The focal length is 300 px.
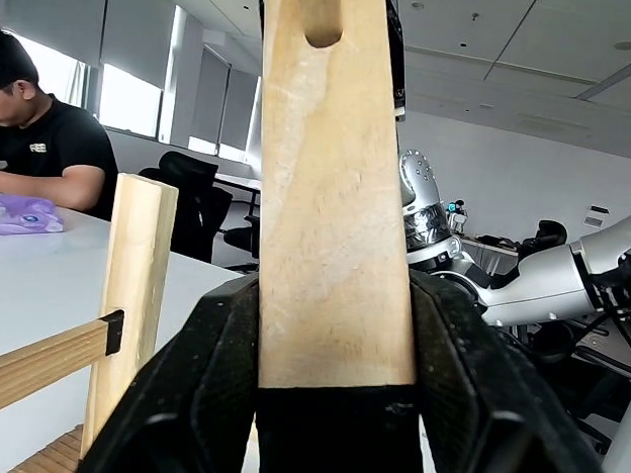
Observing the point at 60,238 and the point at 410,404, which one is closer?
the point at 410,404

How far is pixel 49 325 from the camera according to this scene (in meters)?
0.39

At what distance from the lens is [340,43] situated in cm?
8.5

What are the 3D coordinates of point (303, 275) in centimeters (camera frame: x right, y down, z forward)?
(-0.3, 1.0, 7.5)

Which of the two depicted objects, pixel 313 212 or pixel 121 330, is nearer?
pixel 313 212

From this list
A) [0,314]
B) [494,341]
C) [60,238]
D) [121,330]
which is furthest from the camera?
[60,238]

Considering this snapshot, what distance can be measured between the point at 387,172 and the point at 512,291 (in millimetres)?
306

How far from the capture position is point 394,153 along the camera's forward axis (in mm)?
79

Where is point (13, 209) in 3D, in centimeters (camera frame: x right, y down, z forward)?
(-61.0, -5.3, 64.7)

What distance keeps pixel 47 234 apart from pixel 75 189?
0.29 m

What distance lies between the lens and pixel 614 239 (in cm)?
26.5

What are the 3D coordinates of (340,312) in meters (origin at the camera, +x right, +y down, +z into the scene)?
(0.006, 0.018, 0.072)

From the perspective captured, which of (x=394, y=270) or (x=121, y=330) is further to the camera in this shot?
(x=121, y=330)

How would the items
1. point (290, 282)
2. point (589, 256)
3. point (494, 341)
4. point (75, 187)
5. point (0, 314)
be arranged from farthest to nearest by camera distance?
point (75, 187) → point (0, 314) → point (589, 256) → point (290, 282) → point (494, 341)

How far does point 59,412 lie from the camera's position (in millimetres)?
278

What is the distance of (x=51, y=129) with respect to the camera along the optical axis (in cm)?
99.1

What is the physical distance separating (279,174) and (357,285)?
3.5 centimetres

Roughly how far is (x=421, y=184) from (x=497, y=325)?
175 millimetres

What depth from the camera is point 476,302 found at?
1.066ft

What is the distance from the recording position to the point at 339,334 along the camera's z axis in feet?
0.23

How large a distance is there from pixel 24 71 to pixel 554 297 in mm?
1334

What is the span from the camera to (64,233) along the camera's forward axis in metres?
0.72

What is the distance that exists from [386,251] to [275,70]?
0.184 ft
